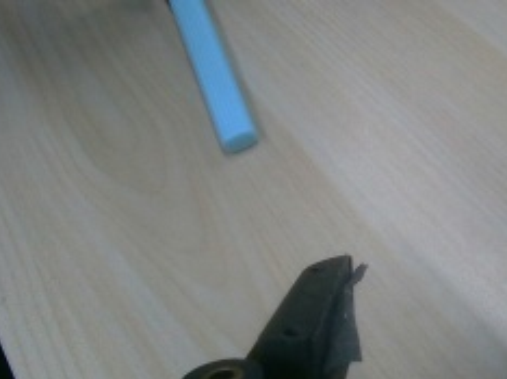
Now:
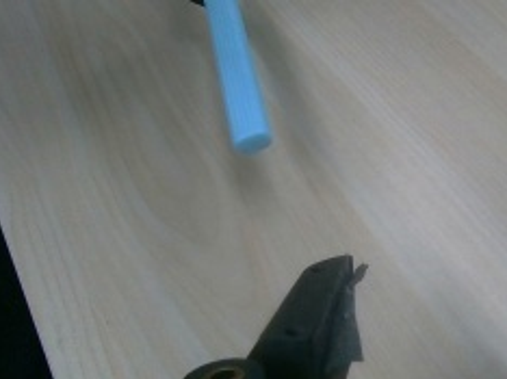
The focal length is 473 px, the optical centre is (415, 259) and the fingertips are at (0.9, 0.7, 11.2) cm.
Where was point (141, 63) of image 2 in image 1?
[82, 23]
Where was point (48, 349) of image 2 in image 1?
out of view
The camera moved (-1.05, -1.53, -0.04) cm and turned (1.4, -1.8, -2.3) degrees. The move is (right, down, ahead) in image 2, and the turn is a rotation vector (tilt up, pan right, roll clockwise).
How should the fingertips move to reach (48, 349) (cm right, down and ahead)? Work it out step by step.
Match in image 1: out of view, so can't triangulate
Estimated depth ≈ 15.5 cm
Right of the camera ≈ -12.2 cm
Down from the camera ≈ 3.0 cm
Offset = (right, down, depth) − fingertips = (-12.2, 3.0, 15.5) − (0.9, 0.7, 11.2) = (-13.1, 2.3, 4.3) cm
Between the fingers? no
